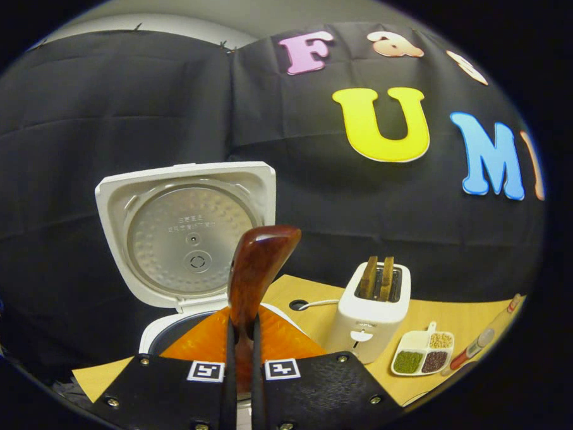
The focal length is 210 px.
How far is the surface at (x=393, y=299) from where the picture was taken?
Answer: Roughly 11.2 in.
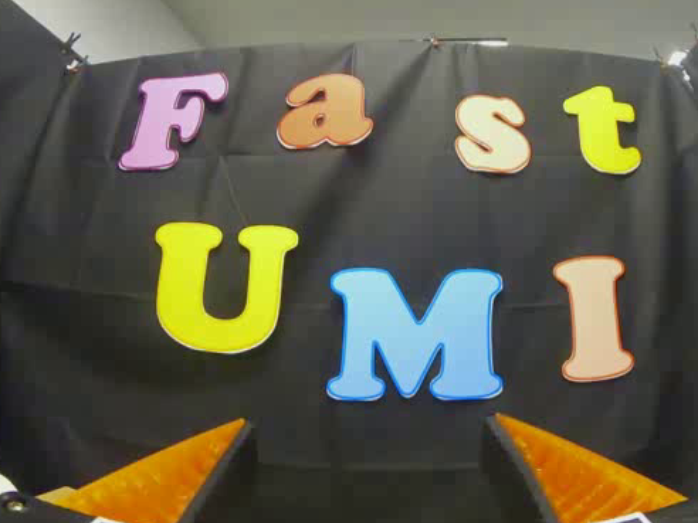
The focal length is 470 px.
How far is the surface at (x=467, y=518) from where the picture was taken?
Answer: Roughly 30.7 in.
